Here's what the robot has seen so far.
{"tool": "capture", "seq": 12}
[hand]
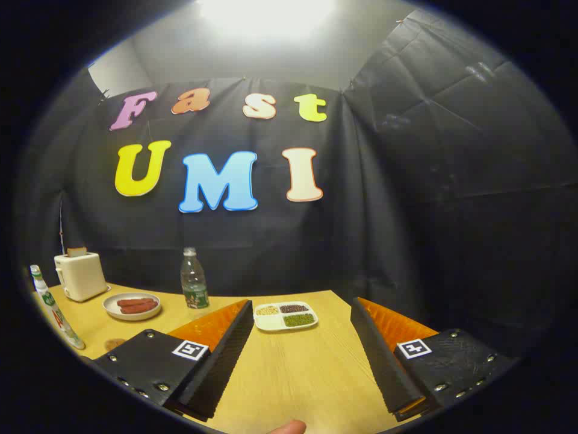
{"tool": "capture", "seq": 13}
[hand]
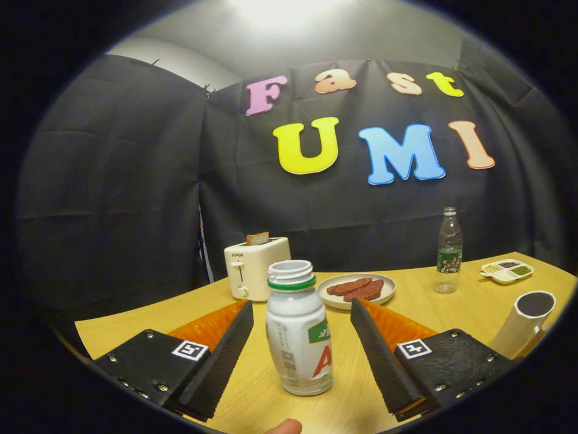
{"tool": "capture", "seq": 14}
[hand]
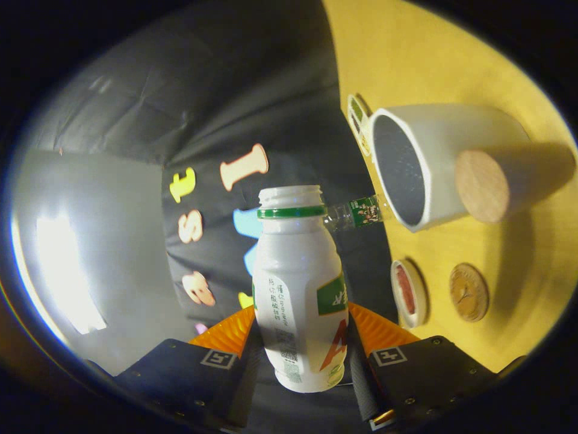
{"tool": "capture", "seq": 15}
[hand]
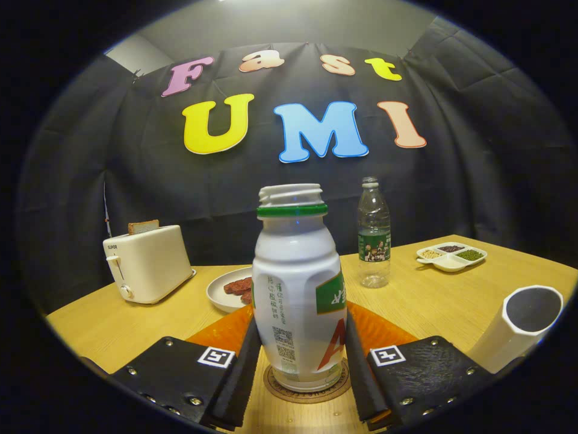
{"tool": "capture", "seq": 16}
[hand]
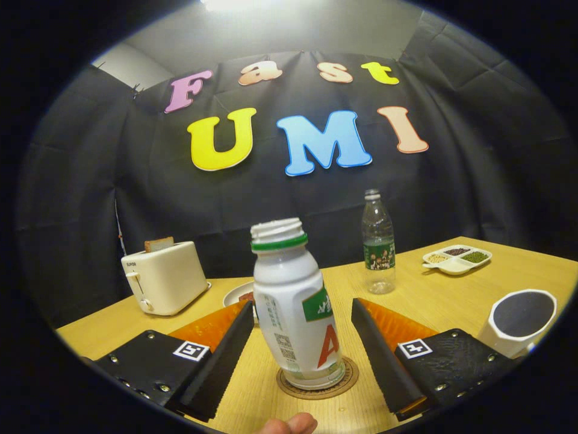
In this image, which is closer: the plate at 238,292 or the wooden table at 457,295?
the wooden table
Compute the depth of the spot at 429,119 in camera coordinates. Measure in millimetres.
712 mm
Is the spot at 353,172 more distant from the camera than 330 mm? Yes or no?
yes
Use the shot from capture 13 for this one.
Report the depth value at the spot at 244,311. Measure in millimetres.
123 mm
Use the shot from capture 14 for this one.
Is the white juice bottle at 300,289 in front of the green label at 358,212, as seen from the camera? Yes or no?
yes
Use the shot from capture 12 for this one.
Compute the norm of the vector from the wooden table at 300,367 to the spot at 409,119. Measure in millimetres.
939 mm
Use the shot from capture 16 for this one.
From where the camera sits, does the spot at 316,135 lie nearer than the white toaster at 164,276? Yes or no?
no
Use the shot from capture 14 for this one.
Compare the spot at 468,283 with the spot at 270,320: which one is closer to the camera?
the spot at 270,320
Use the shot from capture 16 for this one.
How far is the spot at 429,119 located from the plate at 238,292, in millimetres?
1177 mm
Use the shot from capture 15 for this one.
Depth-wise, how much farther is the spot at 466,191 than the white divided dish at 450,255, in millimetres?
307 mm
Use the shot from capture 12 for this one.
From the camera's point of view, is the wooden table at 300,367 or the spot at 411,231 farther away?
the spot at 411,231
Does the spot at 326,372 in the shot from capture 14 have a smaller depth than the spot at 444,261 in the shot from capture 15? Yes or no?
yes
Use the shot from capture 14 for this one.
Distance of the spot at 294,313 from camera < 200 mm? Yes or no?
yes
